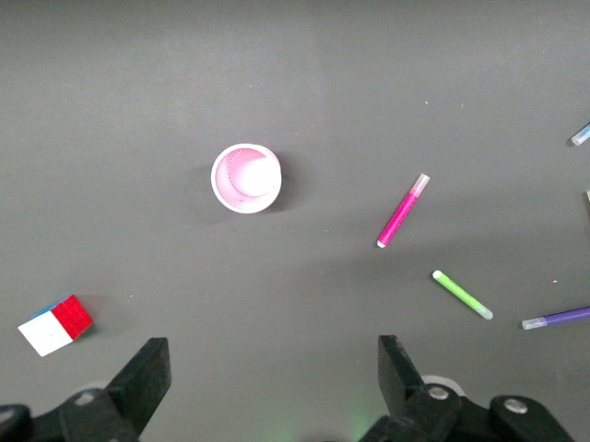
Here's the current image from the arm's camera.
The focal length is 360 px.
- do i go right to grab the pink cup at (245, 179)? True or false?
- False
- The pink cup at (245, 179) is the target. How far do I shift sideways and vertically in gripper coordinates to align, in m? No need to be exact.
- 0.07 m left, 0.10 m up
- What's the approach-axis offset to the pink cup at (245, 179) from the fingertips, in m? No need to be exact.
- 0.40 m
